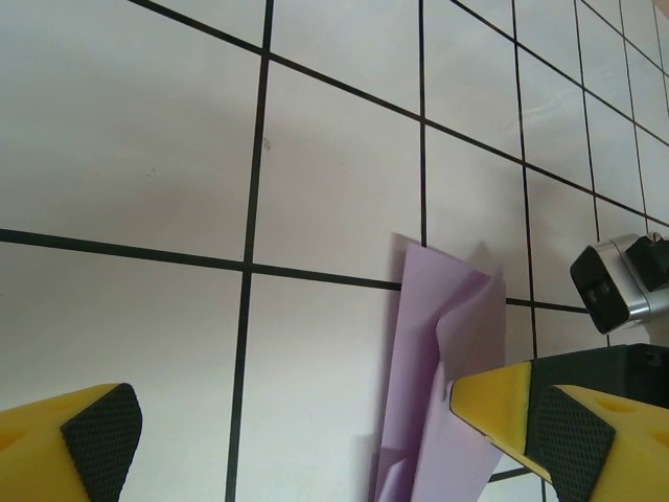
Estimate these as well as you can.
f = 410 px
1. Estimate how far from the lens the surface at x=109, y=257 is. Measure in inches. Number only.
5.6
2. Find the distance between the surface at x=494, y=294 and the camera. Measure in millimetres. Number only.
253
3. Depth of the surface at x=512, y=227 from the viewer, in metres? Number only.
0.275
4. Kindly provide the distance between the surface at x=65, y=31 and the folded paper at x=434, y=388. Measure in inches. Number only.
8.6
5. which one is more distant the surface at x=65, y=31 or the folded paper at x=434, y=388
folded paper at x=434, y=388
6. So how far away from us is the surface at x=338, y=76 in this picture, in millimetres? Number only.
211
